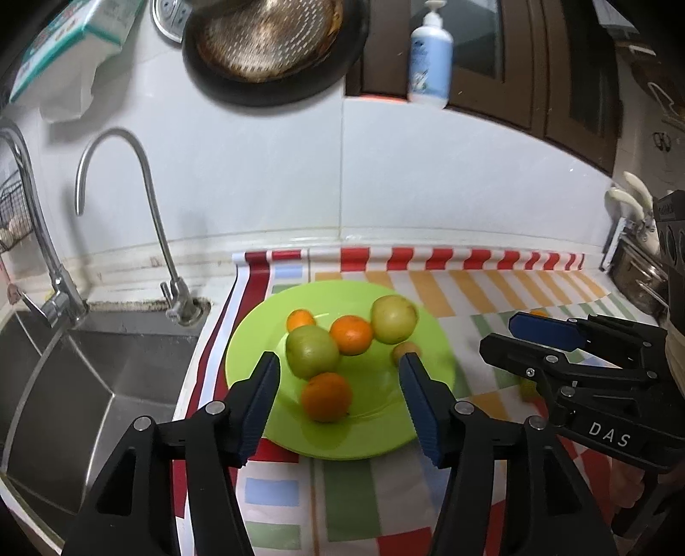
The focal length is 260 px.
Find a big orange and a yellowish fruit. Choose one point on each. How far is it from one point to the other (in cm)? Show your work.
Big orange: pixel (353, 335), depth ≈ 24.2 cm
Yellowish fruit: pixel (393, 313), depth ≈ 24.8 cm
Gap across the image ≈ 4.3 cm
Depth gap = 24.8 − 24.2 = 0.6 cm
Distance = √(gap across the image² + depth gap²) = √(4.3² + 0.6²) = 4.3 cm
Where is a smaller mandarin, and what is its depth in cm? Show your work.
Location: (300, 317)
Edges: (286, 323), (312, 315)
Size in the image = √((312 − 286)² + (323 − 315)²) = 27 px
Actual size ≈ 2.8 cm
Depth = focal length × actual size ÷ size in the image = 260 × 2.8 ÷ 27 = 27.0 cm
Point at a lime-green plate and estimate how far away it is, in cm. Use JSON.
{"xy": [376, 425], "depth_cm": 18.8}
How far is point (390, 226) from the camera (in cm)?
38.0
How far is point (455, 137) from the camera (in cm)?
30.0
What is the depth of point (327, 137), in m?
0.296
